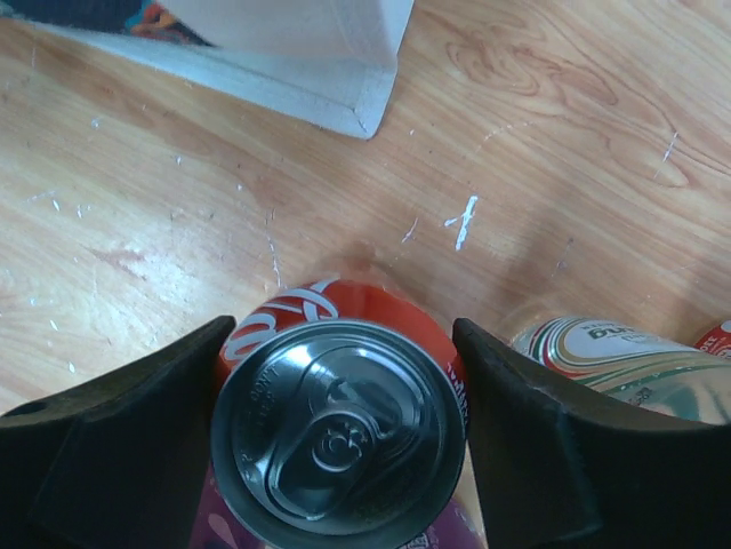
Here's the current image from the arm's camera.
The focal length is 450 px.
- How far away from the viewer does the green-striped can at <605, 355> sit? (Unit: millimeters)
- 145 mm
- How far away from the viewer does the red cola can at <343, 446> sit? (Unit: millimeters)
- 97 mm
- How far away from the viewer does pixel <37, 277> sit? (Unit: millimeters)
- 199 mm
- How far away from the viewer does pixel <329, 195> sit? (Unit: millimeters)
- 201 mm
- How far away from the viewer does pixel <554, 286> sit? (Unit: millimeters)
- 209 mm
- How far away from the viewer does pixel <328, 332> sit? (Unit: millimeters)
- 99 mm
